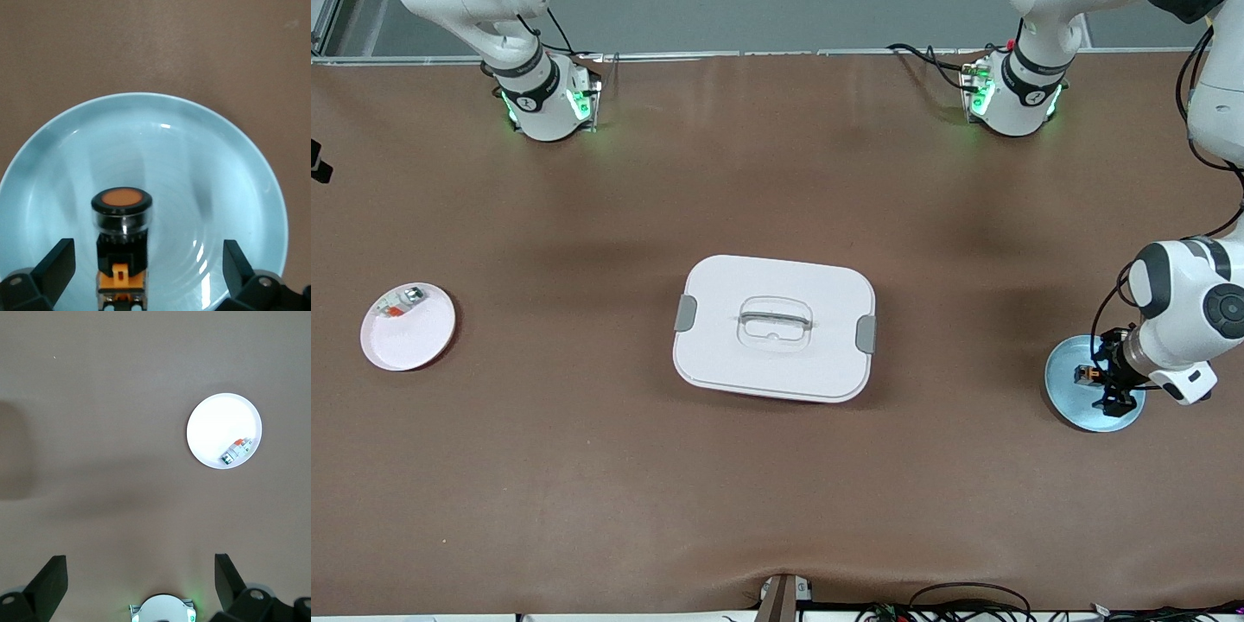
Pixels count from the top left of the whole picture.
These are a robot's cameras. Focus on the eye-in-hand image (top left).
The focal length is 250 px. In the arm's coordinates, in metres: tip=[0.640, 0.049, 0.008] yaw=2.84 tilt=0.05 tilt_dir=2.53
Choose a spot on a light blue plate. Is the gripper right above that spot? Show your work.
Light blue plate: pixel (227, 168)
Where the gripper would land: (149, 253)
Gap right in the image ≈ 0.054 m
Gap up in the image ≈ 0.053 m
Image right, in the arm's axes = (cos(yaw), sin(yaw)) = (cos(2.84), sin(2.84)) = (-0.955, 0.297)
Image up, in the arm's axes = (-sin(yaw), cos(yaw)) = (-0.297, -0.955)
Move = gap right × image right + gap up × image up = 0.054 × (-0.955, 0.297) + 0.053 × (-0.297, -0.955) = (-0.067, -0.035) m
New position = tip + move = (0.640, 0.049) + (-0.067, -0.035) = (0.573, 0.014) m
Length of the move = √((-0.067)² + (-0.035)²) = 0.076 m
Lined up (within 0.02 m)? 0.076 ≥ 0.02, so no
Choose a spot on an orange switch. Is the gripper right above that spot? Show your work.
Orange switch: pixel (121, 223)
Where the gripper would land: (149, 253)
Gap right in the image ≈ -0.014 m
Gap up in the image ≈ 0.030 m
Image right, in the arm's axes = (cos(yaw), sin(yaw)) = (cos(2.84), sin(2.84)) = (-0.955, 0.297)
Image up, in the arm's axes = (-sin(yaw), cos(yaw)) = (-0.297, -0.955)
Move = gap right × image right + gap up × image up = -0.014 × (-0.955, 0.297) + 0.030 × (-0.297, -0.955) = (0.004, -0.033) m
New position = tip + move = (0.640, 0.049) + (0.004, -0.033) = (0.644, 0.016) m
Length of the move = √(0.004² + (-0.033)²) = 0.033 m
Lined up (within 0.02 m)? 0.033 ≥ 0.02, so no
